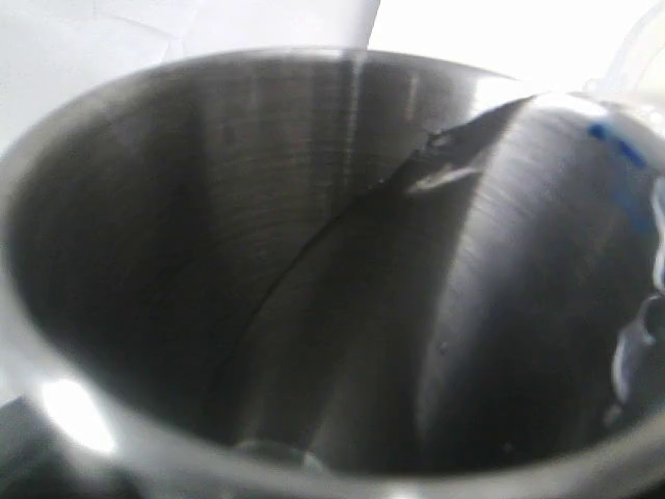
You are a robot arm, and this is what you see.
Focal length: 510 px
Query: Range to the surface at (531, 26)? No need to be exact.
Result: 15 in.
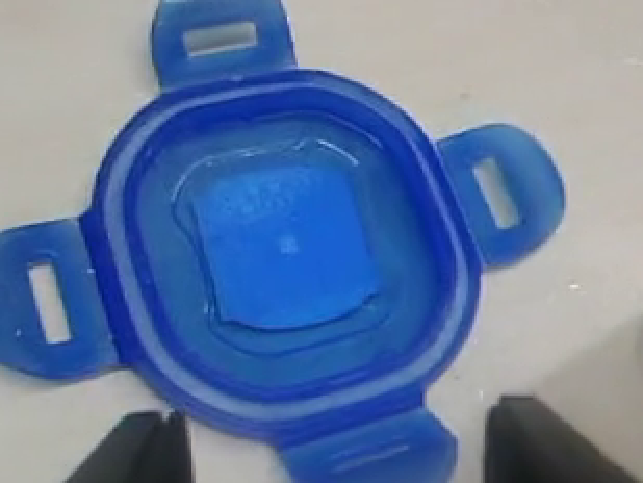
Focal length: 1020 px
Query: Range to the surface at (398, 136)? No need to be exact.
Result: 9 in.
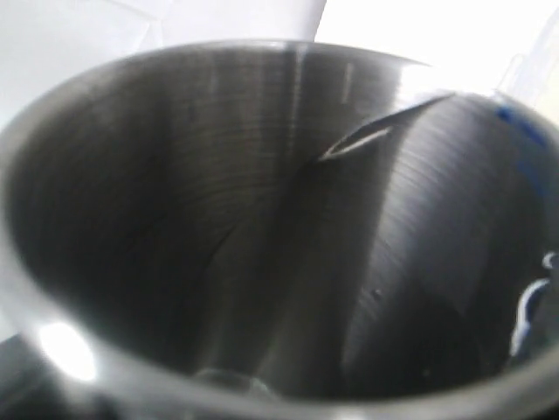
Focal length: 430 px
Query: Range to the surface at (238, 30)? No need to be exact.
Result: 19 in.
